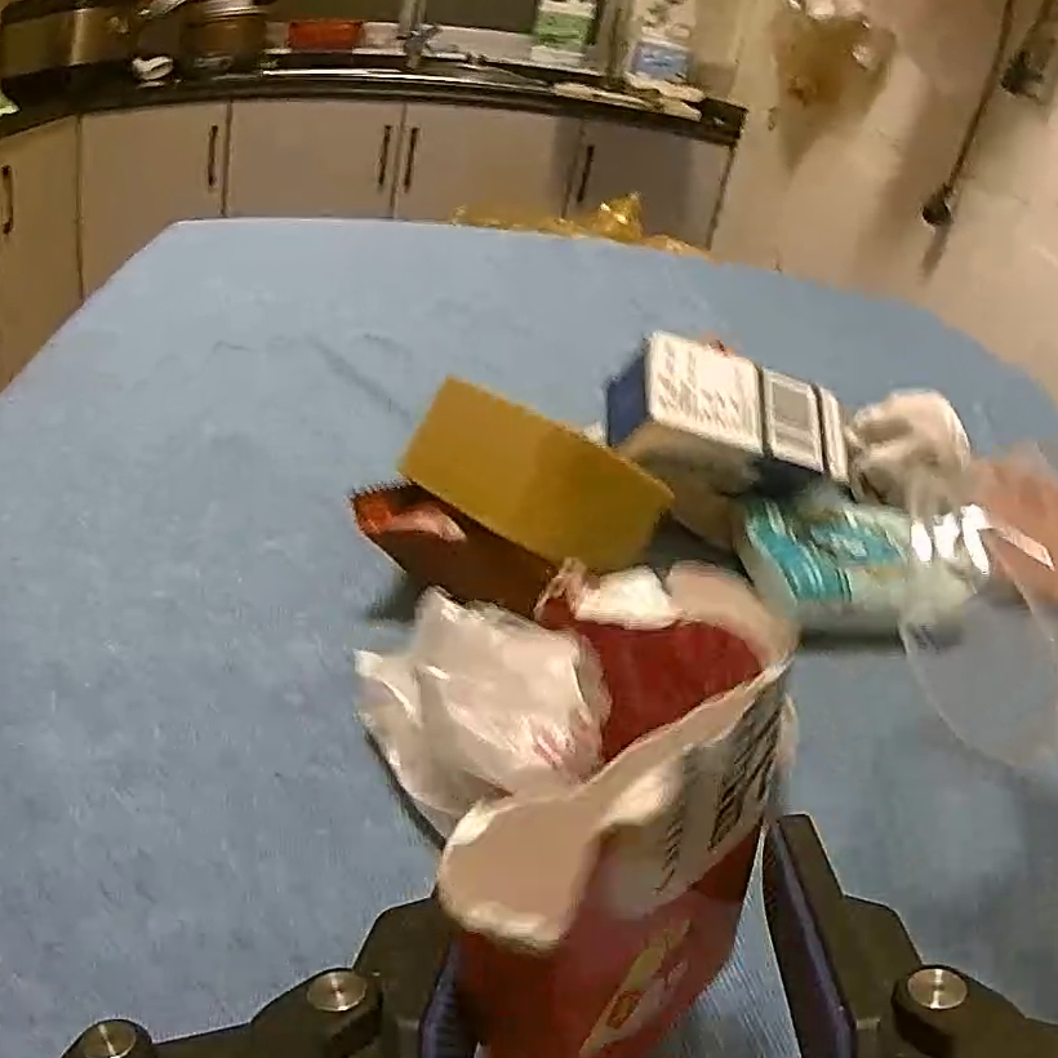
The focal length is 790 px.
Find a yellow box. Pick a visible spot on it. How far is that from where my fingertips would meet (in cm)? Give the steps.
Where the fingertips would meet: at (633, 833), depth ≈ 13.1 cm
Yellow box: at (515, 469), depth ≈ 18.7 cm
Forward = object depth - fingertip depth = 18.7 - 13.1 = 5.6 cm
Right of the fingertips ≈ -2.8 cm
Down from the fingertips ≈ -7.3 cm
Straight-line distance = √(forward² + right² + down²) = √(5.6² + (-2.8)² + (-7.3)²) = 9.6 cm
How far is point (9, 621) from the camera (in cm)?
16.8
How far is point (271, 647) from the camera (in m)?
0.188
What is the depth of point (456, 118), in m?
1.316
